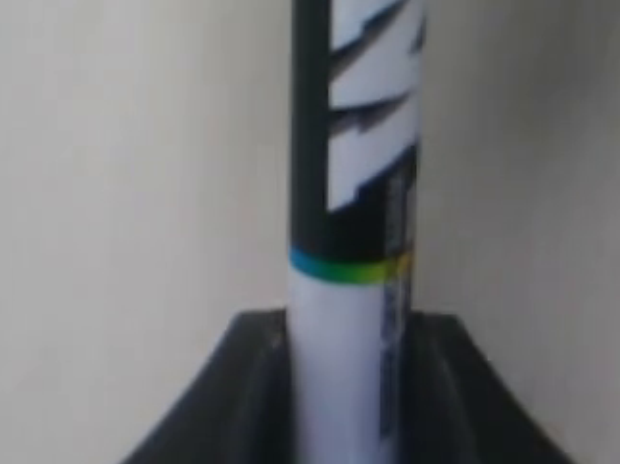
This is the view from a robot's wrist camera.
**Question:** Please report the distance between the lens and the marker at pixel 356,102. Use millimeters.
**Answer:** about 88mm

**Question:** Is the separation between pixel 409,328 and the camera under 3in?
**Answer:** no

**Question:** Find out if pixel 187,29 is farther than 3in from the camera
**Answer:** yes

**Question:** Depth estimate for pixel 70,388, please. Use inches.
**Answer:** about 7.5in

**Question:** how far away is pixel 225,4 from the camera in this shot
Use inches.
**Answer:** about 6.1in

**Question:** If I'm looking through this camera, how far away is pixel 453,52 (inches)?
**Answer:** about 5.1in

